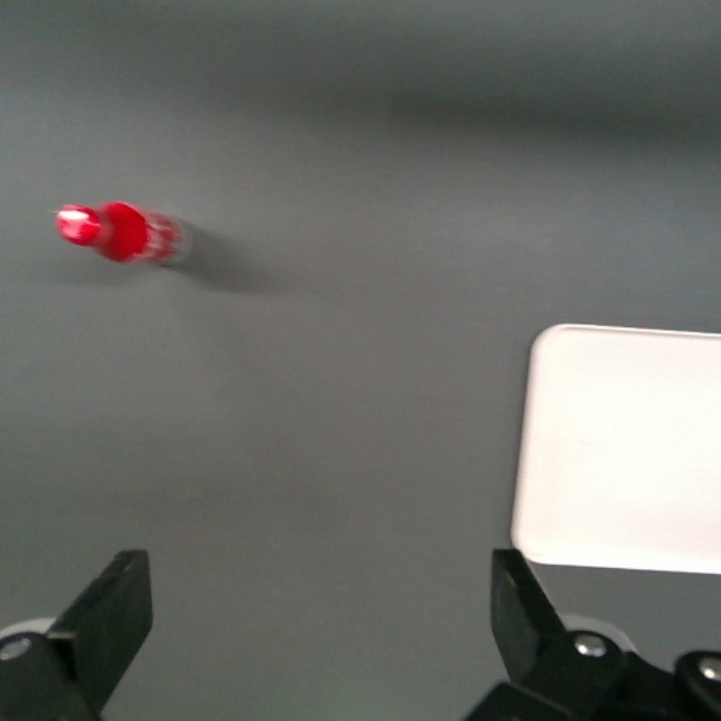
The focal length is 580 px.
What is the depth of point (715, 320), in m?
0.56
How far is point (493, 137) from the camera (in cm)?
53.9
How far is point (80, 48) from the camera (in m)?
0.53
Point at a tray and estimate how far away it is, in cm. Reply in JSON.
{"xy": [675, 452], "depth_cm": 58.2}
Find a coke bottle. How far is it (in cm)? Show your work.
Position in the image: (120, 233)
Endpoints: (119, 262), (123, 202)
Size in the image = sqrt((123 - 119)**2 + (262 - 202)**2) = 60 px
Real size ~ 4.7 cm
Depth = focal length * real size / size in the image = 580 * 4.7 / 60 = 45.4 cm
